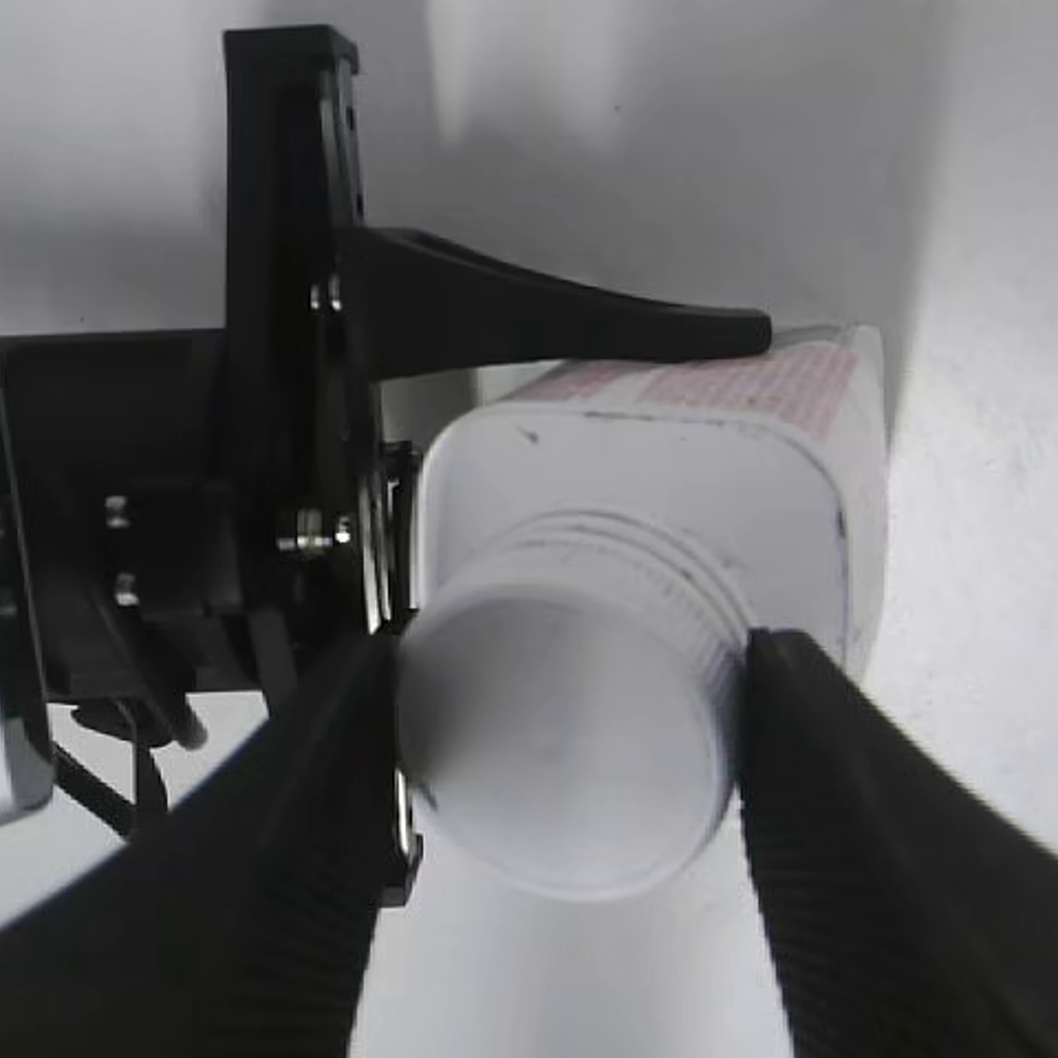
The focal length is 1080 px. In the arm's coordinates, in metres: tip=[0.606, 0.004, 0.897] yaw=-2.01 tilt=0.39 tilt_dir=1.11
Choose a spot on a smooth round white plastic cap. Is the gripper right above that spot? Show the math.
Smooth round white plastic cap: pixel (563, 752)
Going straight down, the gripper lands at: (574, 715)
Offset right in the picture: about 0.001 m
Offset up in the picture: about -0.002 m
Picture right, in the arm's axes = (cos(yaw), sin(yaw)) = (cos(-2.01), sin(-2.01)) = (-0.425, -0.905)
Picture up, in the arm's axes = (-sin(yaw), cos(yaw)) = (0.905, -0.425)
Move = offset right * picture right + offset up * picture up = 0.001 * (-0.425, -0.905) + (-0.002) * (0.905, -0.425) = (-0.002, 0.000) m
Target = tip + move = (0.606, 0.004) + (-0.002, 0.000) = (0.604, 0.004) m
Distance to move = sqrt((-0.002)^2 + 0.000^2) = 0.002 m
Lined up (within 0.02 m)? 0.002 < 0.02, so yes
